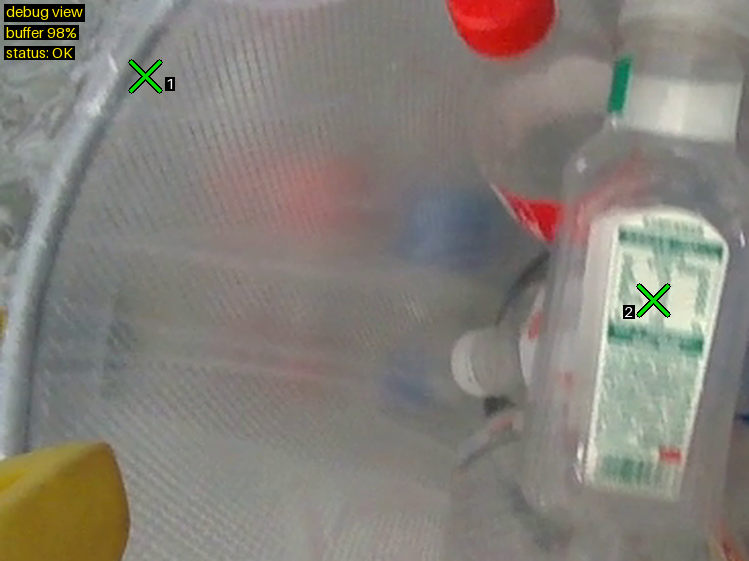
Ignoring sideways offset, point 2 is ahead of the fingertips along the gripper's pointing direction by 11.1cm.
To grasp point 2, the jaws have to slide right.
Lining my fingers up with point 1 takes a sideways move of 10.2cm to the left.
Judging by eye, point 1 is 23.2cm from the camera.
